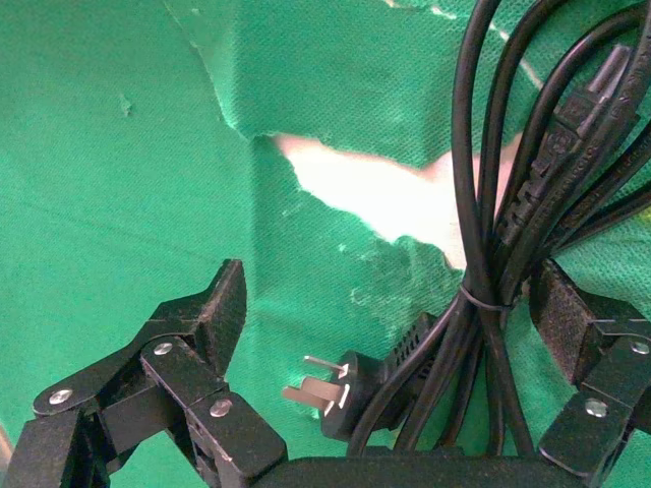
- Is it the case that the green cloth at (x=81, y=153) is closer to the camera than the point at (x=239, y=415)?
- no
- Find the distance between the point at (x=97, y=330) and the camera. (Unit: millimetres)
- 280 mm from the camera.
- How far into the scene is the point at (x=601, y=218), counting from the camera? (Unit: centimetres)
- About 13.1 cm from the camera.
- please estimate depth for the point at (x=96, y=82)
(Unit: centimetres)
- The point at (x=96, y=82) sits about 21.0 cm away.
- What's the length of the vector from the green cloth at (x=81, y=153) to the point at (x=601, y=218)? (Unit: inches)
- It comes to 9.2 in.
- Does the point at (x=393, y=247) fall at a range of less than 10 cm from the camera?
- no
